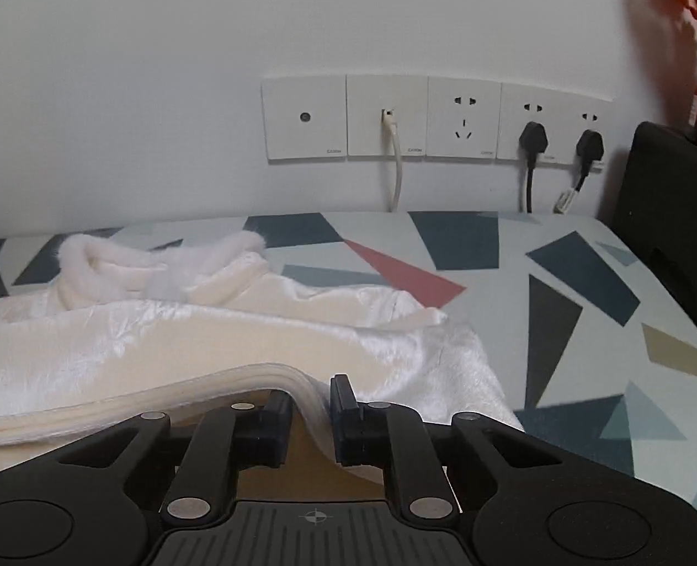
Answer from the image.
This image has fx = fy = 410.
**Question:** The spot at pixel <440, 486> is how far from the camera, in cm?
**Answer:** Around 6.4 centimeters.

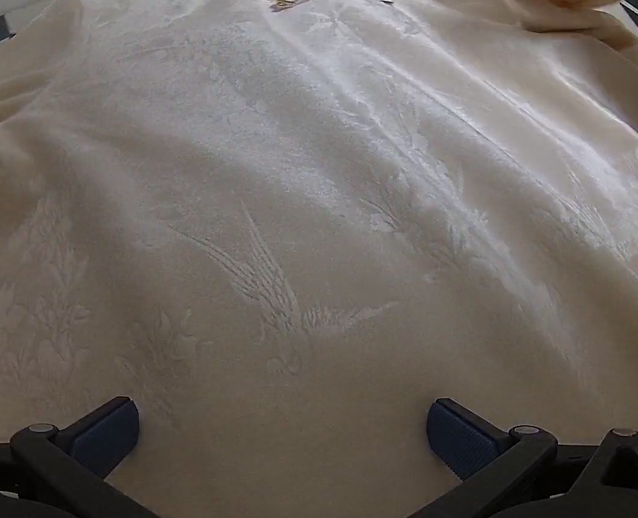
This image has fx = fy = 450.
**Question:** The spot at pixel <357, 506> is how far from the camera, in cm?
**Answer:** Around 13.3 centimeters.

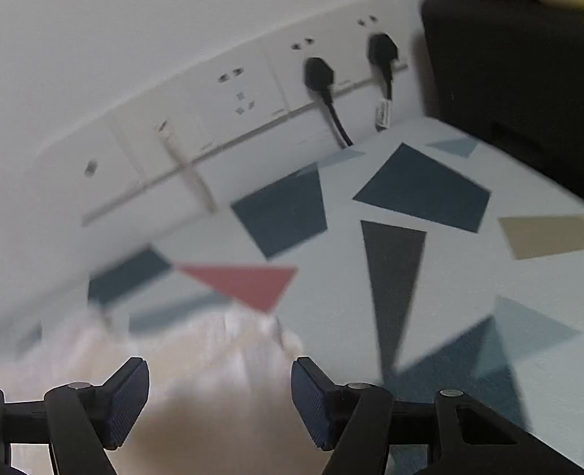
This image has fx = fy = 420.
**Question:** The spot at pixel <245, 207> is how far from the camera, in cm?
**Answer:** Around 46.1 centimeters.

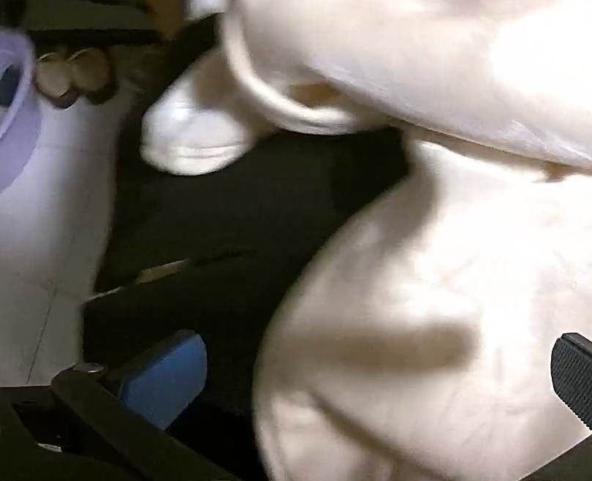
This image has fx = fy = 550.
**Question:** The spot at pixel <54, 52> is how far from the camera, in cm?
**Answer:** Around 112.2 centimeters.

